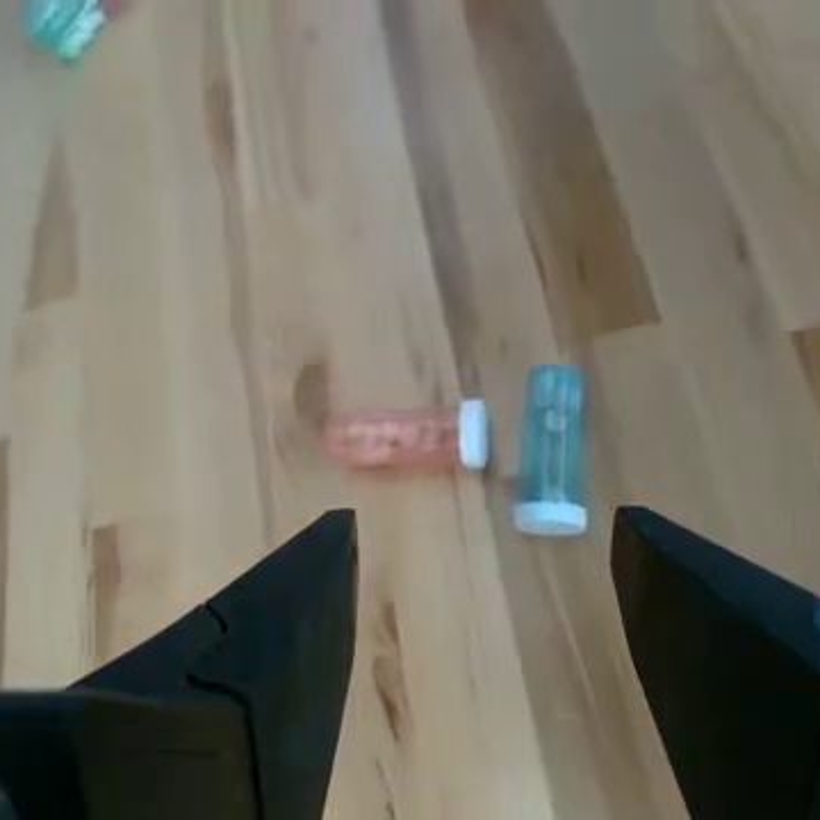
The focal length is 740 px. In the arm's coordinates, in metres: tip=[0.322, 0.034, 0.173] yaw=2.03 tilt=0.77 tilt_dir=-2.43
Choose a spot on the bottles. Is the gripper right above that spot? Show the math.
Bottles: pixel (550, 447)
Spot straight below the gripper: (572, 635)
Error right in the picture ≈ -0.003 m
Error up in the picture ≈ 0.068 m
Picture right, in the arm's axes = (cos(yaw), sin(yaw)) = (cos(2.03), sin(2.03)) = (-0.443, 0.896)
Picture up, in the arm's axes = (-sin(yaw), cos(yaw)) = (-0.896, -0.443)
Move = error right × picture right + error up × picture up = -0.003 × (-0.443, 0.896) + 0.068 × (-0.896, -0.443) = (-0.060, -0.033) m
New position = tip + move = (0.322, 0.034) + (-0.060, -0.033) = (0.262, 0.001) m
Distance to move = √((-0.060)² + (-0.033)²) = 0.068 m
Lined up (within 0.02 m)? 0.068 ≥ 0.02, so no
